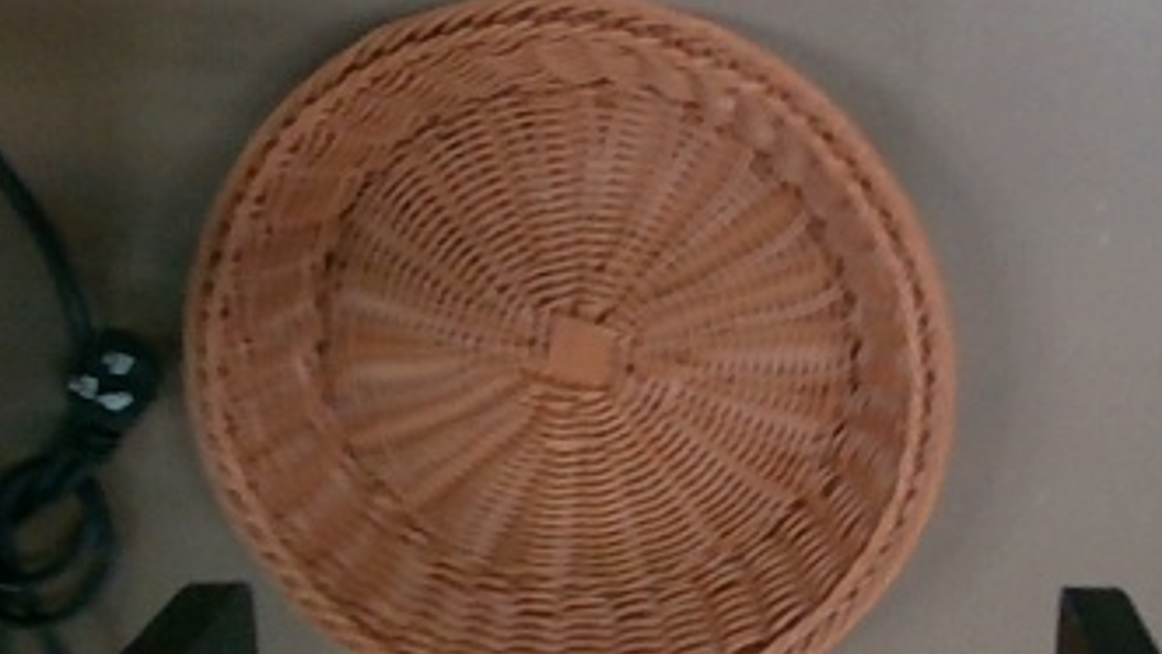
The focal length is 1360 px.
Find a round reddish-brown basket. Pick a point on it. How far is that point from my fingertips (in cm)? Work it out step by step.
Where the fingertips would meet: pixel (668, 607), depth ≈ 16.3 cm
Round reddish-brown basket: pixel (568, 344), depth ≈ 54.6 cm
Ahead = object depth - fingertip depth = 54.6 - 16.3 = 38.3 cm
Right of the fingertips ≈ -6.8 cm
Down from the fingertips ≈ 1.7 cm
Straight-line distance = sqrt(ahead^2 + right^2 + down^2) = sqrt(38.3^2 + (-6.8)^2 + 1.7^2) = 38.9 cm
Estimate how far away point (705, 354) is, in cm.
54.5
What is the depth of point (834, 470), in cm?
54.6
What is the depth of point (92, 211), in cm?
56.2
